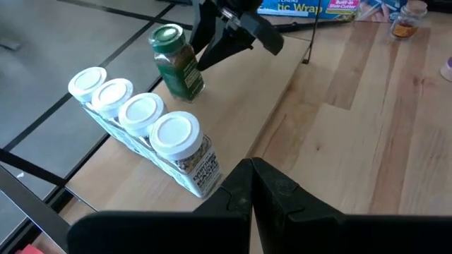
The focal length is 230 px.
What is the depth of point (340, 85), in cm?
39.6
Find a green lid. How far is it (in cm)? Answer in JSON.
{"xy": [167, 39], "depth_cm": 27.7}
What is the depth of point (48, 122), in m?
1.576
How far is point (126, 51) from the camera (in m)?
1.945
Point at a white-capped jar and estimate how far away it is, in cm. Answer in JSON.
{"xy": [181, 144], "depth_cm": 18.8}
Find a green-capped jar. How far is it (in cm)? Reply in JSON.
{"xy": [174, 56], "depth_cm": 28.8}
